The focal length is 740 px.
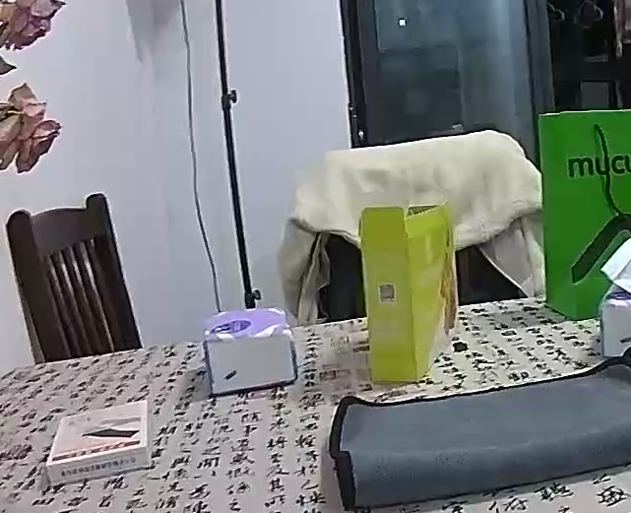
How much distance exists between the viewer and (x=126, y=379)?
0.925m

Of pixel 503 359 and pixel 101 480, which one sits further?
pixel 503 359

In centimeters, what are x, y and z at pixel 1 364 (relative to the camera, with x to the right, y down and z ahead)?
(-49.2, 14.8, 105.5)

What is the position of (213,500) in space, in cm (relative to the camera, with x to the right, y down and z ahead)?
(-8.3, 18.1, 53.5)

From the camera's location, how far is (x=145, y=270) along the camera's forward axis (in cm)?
185.7

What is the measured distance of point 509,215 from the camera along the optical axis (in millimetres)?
1718

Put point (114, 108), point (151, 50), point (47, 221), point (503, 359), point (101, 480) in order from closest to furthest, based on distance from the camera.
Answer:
1. point (101, 480)
2. point (503, 359)
3. point (47, 221)
4. point (114, 108)
5. point (151, 50)

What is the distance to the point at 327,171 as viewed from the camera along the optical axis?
68.40 inches

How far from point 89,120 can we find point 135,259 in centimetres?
38.2

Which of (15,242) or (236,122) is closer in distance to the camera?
(15,242)

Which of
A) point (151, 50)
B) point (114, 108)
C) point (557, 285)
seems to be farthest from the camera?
point (151, 50)

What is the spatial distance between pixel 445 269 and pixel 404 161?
94.9 cm

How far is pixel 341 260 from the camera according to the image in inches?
68.22

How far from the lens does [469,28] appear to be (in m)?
2.410

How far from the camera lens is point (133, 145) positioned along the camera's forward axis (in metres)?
1.887

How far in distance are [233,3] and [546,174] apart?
1519 millimetres

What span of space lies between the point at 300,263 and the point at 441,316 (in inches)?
36.48

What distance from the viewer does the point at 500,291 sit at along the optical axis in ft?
5.663

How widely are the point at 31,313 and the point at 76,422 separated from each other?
52.0 centimetres

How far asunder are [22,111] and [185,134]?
1.473 metres

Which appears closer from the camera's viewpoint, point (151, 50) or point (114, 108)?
point (114, 108)

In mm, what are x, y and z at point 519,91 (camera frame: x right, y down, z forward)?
(677, -580, 2423)

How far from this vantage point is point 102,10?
1.722 meters
